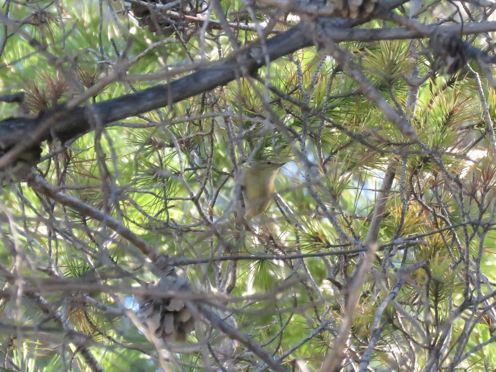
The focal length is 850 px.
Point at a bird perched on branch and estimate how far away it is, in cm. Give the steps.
Location: (259, 187)
Edges: (248, 218), (268, 160)
Size in pixels = √((268 - 248)² + (218 - 160)²) = 61 px
True size ≈ 7.0 cm
Depth = focal length · true size / size in pixels = 850 · 7.0 / 61 = 97.5 cm
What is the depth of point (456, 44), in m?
0.572
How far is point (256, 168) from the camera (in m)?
0.965
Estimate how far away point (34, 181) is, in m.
0.653
